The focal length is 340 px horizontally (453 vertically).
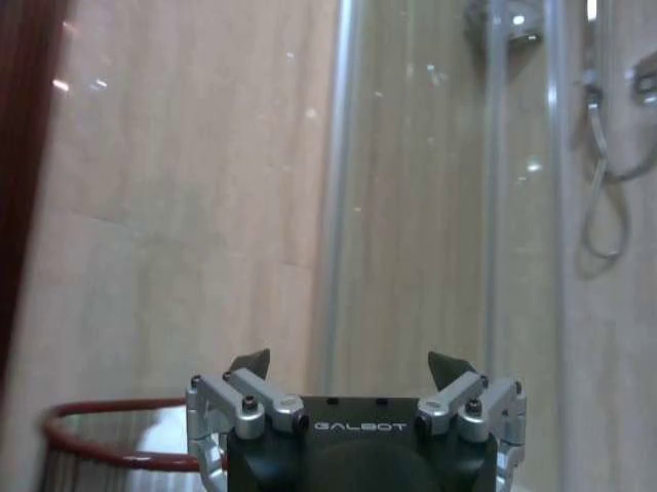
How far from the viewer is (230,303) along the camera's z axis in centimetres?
61.3

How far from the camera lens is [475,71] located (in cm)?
139.7

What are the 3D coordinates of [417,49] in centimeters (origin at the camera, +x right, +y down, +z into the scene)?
(20.6, -36.4, 81.1)

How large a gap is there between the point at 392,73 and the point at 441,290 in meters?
0.575

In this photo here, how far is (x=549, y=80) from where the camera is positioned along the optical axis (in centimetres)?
120.1

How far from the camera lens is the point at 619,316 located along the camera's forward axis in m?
0.968

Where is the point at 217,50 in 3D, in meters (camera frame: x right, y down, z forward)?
(-0.216, -0.278, 0.622)

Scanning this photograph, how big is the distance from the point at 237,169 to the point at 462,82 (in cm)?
103.3

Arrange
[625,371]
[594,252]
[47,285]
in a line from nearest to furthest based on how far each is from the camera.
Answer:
1. [47,285]
2. [625,371]
3. [594,252]

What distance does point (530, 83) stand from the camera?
4.108 ft

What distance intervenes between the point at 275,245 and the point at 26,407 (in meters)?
0.411

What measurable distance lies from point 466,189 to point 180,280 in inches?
43.85

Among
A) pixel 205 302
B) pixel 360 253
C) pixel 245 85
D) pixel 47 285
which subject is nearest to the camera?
pixel 47 285

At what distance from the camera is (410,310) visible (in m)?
0.931

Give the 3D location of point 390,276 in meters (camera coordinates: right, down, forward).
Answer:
(0.139, 0.050, 0.801)

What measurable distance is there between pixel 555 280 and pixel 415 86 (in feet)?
2.341

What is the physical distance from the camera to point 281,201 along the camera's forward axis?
0.705m

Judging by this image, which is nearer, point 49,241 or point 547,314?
point 49,241

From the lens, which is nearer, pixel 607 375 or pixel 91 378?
pixel 91 378

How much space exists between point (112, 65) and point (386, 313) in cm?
63.9

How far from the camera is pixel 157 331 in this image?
52.7cm

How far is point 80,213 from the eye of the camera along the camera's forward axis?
46.8 cm
